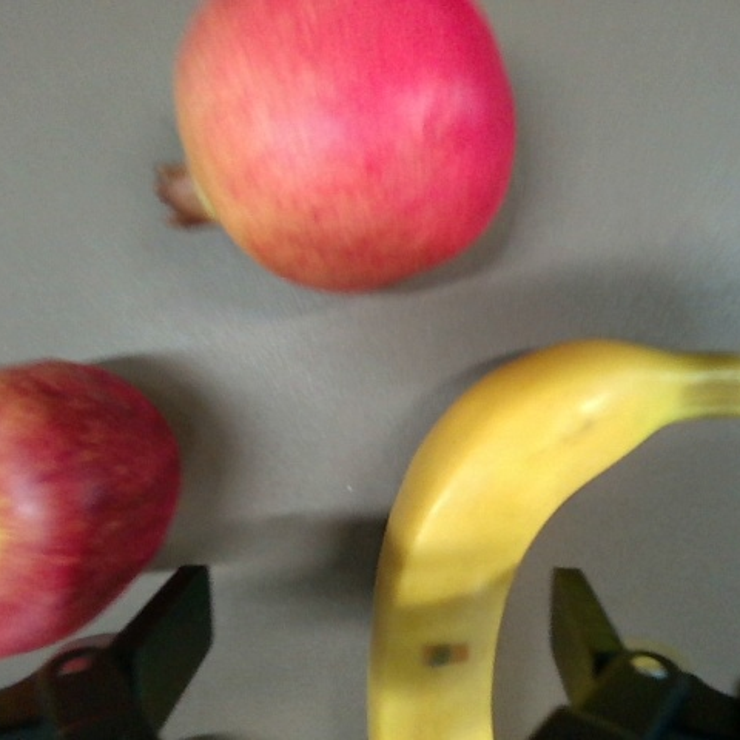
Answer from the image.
Query: Closer to the jaws, the streaked apple near 28,509 or is it the banana near 538,455? Tell me briefly.
Result: It's the banana that's closer.
